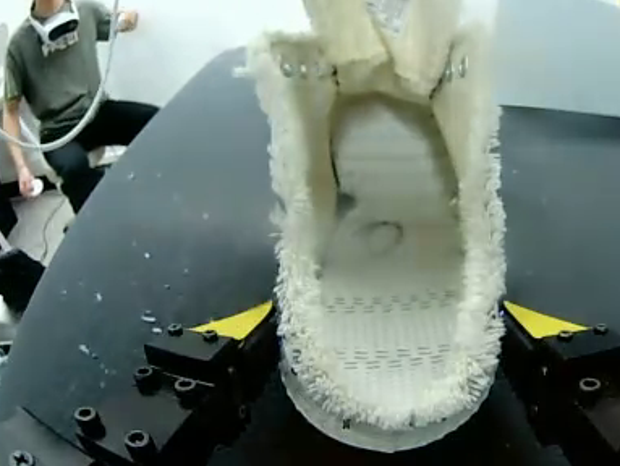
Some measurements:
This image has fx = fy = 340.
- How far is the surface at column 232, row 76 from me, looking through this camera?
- From the viewpoint of this photo, the surface at column 232, row 76 is 43.6 cm away.
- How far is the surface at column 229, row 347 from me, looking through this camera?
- From the viewpoint of this photo, the surface at column 229, row 347 is 8.3 cm away.
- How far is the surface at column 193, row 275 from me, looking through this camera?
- From the viewpoint of this photo, the surface at column 193, row 275 is 16.5 cm away.
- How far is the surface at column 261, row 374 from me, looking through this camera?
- From the viewpoint of this photo, the surface at column 261, row 374 is 9.8 cm away.
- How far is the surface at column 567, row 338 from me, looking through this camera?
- From the viewpoint of this photo, the surface at column 567, row 338 is 6.6 cm away.
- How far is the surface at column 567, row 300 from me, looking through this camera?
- From the viewpoint of this photo, the surface at column 567, row 300 is 12.4 cm away.
